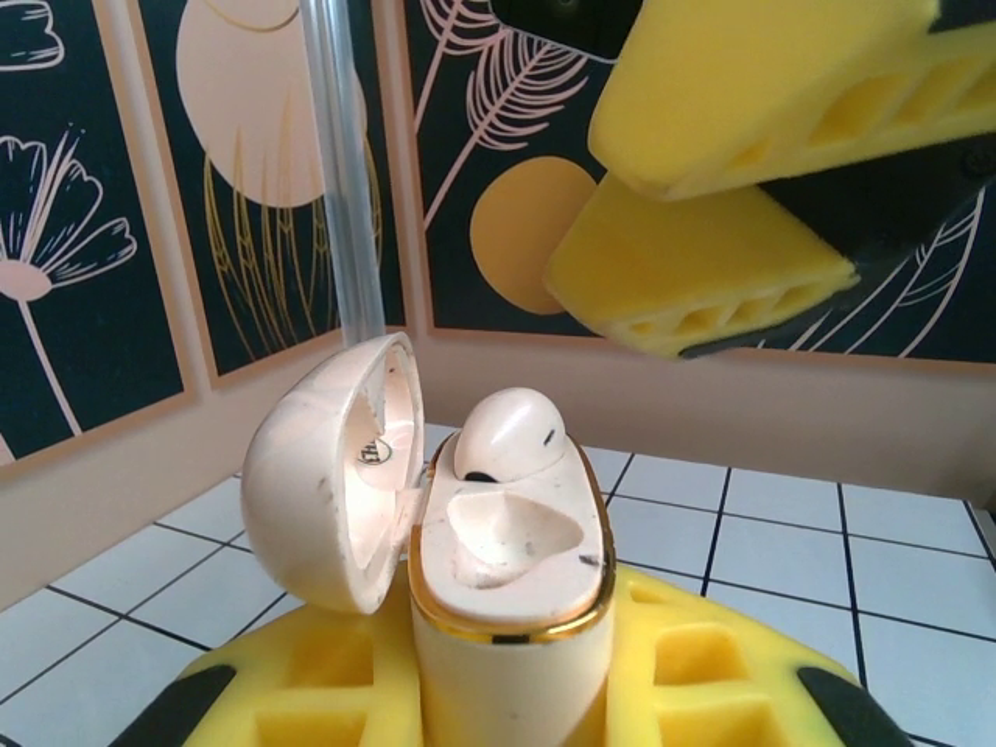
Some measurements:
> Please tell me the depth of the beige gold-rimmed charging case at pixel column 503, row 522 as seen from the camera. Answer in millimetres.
about 73 millimetres
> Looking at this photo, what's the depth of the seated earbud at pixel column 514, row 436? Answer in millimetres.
about 82 millimetres
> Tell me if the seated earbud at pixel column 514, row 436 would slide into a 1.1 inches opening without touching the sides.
yep
